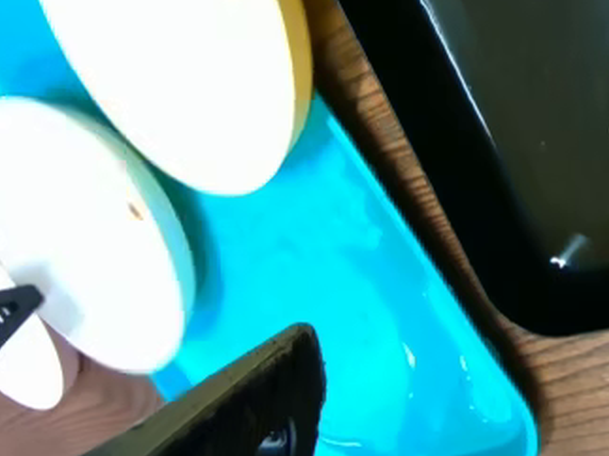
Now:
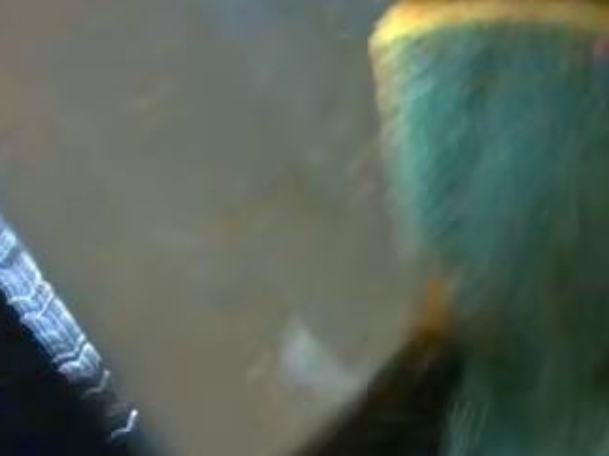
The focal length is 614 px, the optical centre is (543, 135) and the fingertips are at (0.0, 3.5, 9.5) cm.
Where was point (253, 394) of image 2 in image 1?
[560, 54]
